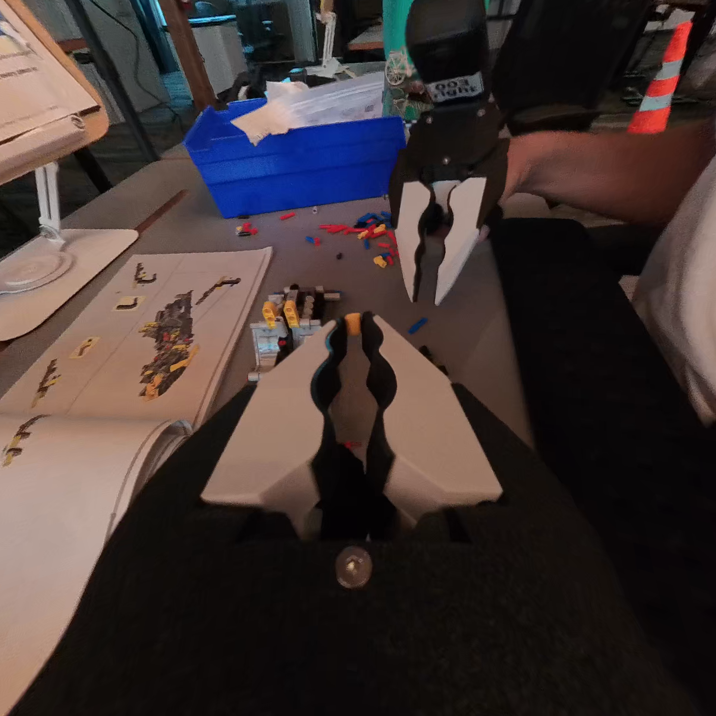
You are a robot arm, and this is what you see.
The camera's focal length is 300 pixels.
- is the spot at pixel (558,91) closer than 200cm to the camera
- yes
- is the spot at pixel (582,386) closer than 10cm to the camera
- no
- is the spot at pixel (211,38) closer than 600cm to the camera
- yes
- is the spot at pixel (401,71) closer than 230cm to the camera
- yes
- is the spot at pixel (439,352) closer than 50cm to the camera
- yes
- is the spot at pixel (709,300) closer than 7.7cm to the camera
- no
